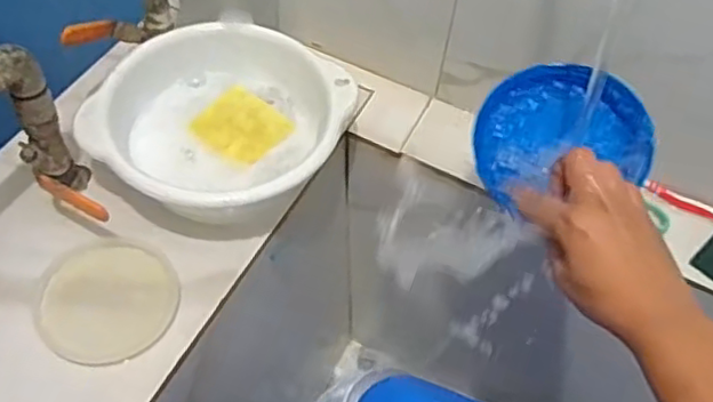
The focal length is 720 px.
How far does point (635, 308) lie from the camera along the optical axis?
16.21 inches

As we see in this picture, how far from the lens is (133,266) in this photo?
1.995 ft

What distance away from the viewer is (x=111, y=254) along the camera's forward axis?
24.15 inches

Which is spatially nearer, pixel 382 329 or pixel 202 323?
pixel 202 323

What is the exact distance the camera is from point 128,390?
547 mm

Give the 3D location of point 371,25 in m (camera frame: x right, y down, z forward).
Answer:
(0.015, -0.175, 0.715)

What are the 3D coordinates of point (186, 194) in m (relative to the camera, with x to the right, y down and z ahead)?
(-0.135, -0.005, 0.570)

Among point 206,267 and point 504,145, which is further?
point 206,267

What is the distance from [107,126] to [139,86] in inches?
2.23

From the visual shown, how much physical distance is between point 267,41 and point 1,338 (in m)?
0.35

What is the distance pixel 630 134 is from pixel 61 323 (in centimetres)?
46.3

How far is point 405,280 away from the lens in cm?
50.9

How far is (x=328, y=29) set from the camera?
740 millimetres

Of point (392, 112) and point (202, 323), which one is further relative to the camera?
point (392, 112)

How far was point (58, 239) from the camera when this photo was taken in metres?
0.61

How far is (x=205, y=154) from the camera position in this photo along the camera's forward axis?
0.64 m

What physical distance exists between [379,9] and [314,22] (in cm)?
8.2

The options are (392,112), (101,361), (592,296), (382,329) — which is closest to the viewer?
(592,296)

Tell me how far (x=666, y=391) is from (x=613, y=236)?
0.313 ft

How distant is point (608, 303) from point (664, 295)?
0.102 ft

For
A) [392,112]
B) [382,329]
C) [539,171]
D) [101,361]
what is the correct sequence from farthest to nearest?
[382,329] → [392,112] → [101,361] → [539,171]

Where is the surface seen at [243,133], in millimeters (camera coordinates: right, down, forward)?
(-103, -62, 659)

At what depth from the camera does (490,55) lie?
0.67 metres
